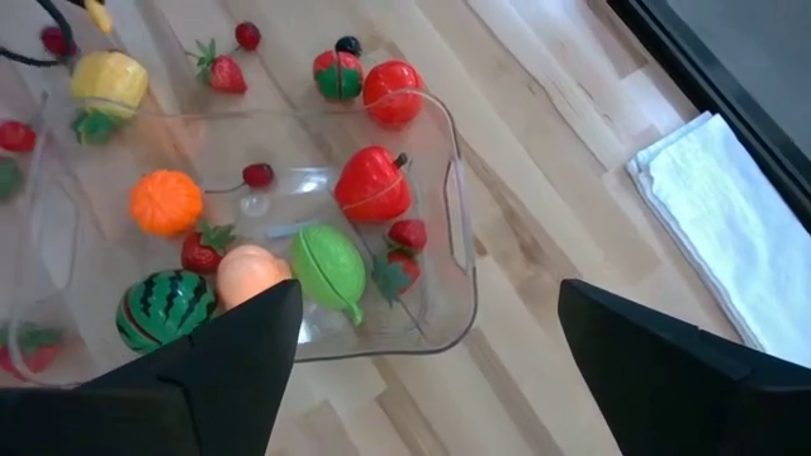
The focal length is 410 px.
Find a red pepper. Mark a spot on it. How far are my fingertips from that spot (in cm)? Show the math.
Where the fingertips would meet: pixel (443, 297), depth ~ 10.9 cm
Red pepper: pixel (374, 184), depth ~ 30.8 cm
Forward = object depth - fingertip depth = 30.8 - 10.9 = 19.9 cm
Right of the fingertips ~ -3.2 cm
Down from the fingertips ~ -5.0 cm
Distance = sqrt(forward**2 + right**2 + down**2) = sqrt(19.9**2 + (-3.2)**2 + (-5.0)**2) = 20.8 cm
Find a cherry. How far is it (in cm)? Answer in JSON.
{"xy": [260, 175], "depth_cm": 34.0}
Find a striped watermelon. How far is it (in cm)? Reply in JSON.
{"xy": [162, 310], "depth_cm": 26.5}
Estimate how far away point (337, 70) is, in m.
0.345
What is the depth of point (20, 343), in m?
0.289
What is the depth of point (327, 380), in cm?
32.0
